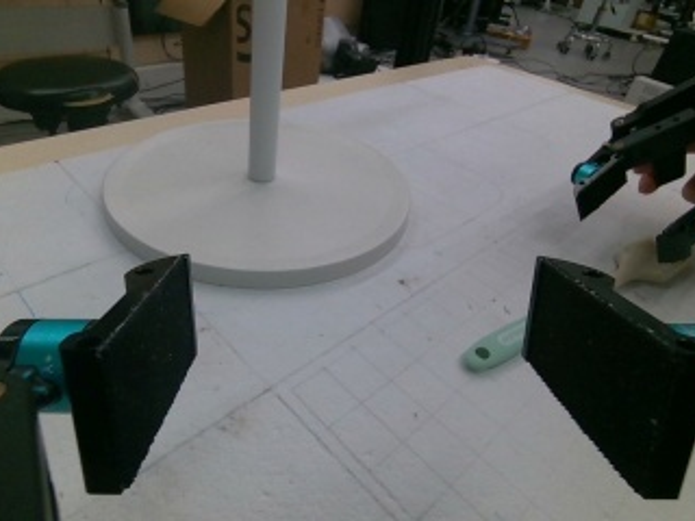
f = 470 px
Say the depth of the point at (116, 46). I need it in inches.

Around 71.3 inches.

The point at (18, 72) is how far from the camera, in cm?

Around 106.3 centimeters.

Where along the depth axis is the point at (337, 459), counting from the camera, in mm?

Around 185 millimeters.

